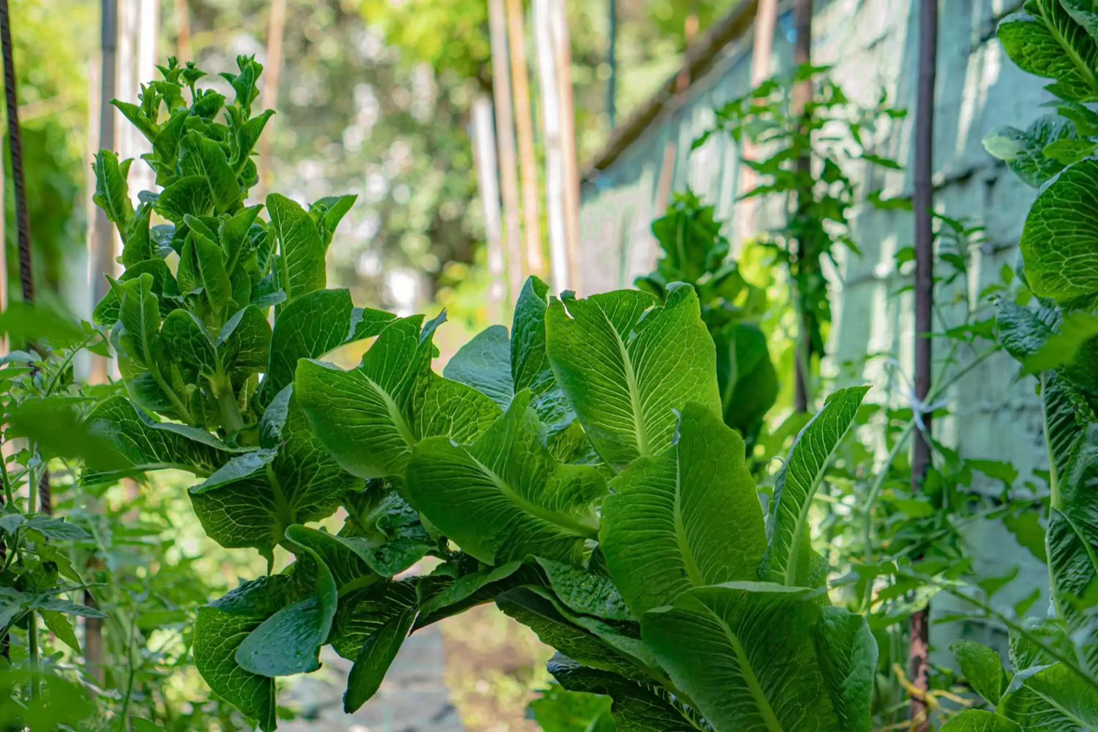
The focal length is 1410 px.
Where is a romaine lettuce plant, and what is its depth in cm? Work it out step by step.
Pixel: (718, 310)
Opposite edges: (674, 198), (751, 450)
Span in the image = √((751 - 674)² + (450 - 198)²) = 264 px
Real span ≈ 46.5 cm
Depth = focal length · real span / span in the image = 1410 · 46.5 / 264 = 248.4 cm
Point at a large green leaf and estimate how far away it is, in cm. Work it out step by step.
Pixel: (683, 516)
Opposite edges: (632, 610), (731, 430)
Span in the image = √((731 - 632)² + (610 - 430)²) = 205 px
Real span ≈ 20.4 cm
Depth = focal length · real span / span in the image = 1410 · 20.4 / 205 = 140.3 cm
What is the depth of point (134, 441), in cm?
143.4
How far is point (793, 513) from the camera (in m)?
1.43
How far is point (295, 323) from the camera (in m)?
1.44
